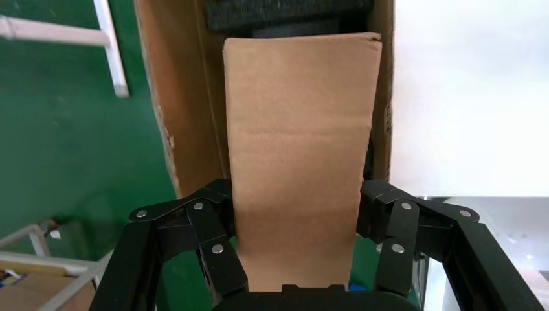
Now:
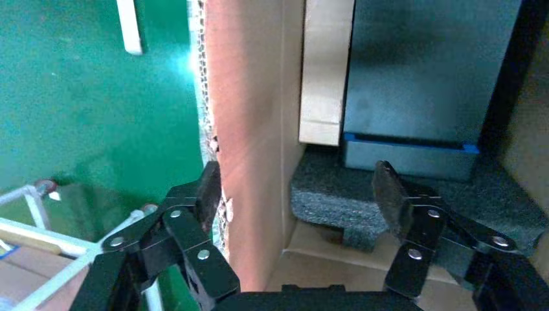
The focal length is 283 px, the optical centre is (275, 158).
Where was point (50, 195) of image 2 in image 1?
[51, 234]
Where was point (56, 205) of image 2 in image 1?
[57, 242]
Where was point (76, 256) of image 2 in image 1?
[79, 275]
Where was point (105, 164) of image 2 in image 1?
[100, 201]
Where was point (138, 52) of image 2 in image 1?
[126, 95]
